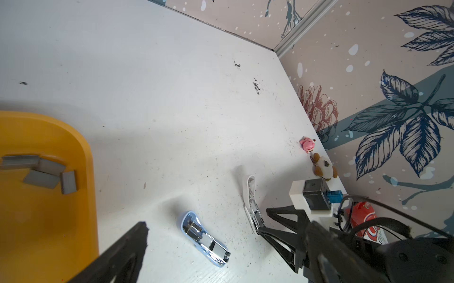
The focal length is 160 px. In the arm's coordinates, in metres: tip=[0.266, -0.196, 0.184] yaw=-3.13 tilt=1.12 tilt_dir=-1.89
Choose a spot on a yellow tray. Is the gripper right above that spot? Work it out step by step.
Yellow tray: pixel (48, 221)
Going straight down, the gripper lands at: (152, 239)
Gap right in the image ~ -0.108 m
Gap up in the image ~ 0.013 m
Image right, in the arm's axes = (cos(yaw), sin(yaw)) = (cos(-3.13), sin(-3.13)) = (-1.000, -0.012)
Image up, in the arm's axes = (-sin(yaw), cos(yaw)) = (0.012, -1.000)
Move = gap right * image right + gap up * image up = -0.108 * (-1.000, -0.012) + 0.013 * (0.012, -1.000) = (0.108, -0.012) m
New position = tip + move = (0.266, -0.196) + (0.108, -0.012) = (0.374, -0.208) m
Length of the move = sqrt(0.108**2 + (-0.012)**2) = 0.109 m
Lined up (within 0.02 m)? 0.109 >= 0.02, so no
